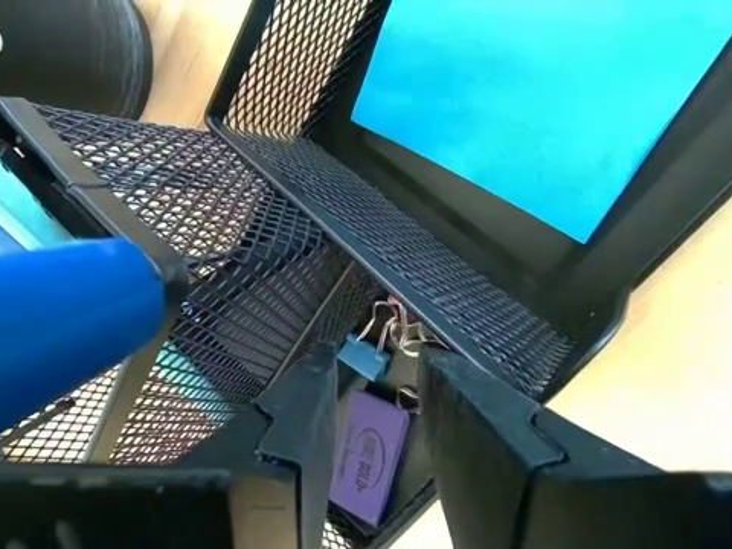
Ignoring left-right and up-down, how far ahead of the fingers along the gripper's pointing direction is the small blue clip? 4.4 centimeters.
